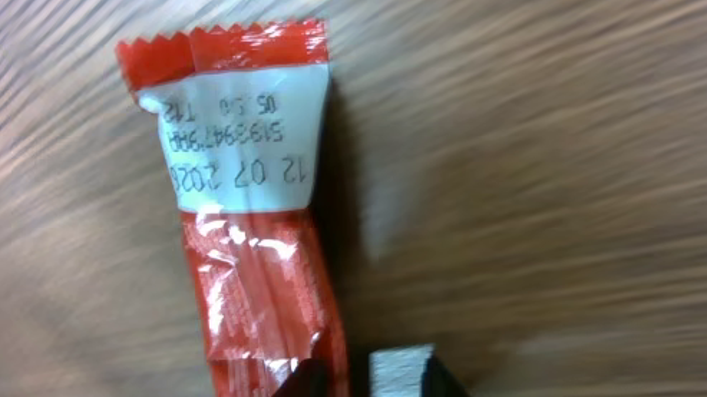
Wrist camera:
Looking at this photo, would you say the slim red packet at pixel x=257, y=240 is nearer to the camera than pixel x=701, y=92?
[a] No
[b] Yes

[a] No

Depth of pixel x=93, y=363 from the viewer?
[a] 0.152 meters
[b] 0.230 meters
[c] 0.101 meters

[a] 0.152 meters

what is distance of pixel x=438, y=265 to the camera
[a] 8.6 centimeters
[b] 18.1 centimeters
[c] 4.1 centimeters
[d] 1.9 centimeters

[a] 8.6 centimeters

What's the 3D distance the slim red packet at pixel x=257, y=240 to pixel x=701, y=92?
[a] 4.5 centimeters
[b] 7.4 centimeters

[b] 7.4 centimeters

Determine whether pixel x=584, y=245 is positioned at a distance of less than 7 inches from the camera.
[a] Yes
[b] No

[a] Yes

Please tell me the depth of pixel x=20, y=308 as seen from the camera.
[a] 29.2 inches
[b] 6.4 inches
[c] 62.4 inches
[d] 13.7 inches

[b] 6.4 inches

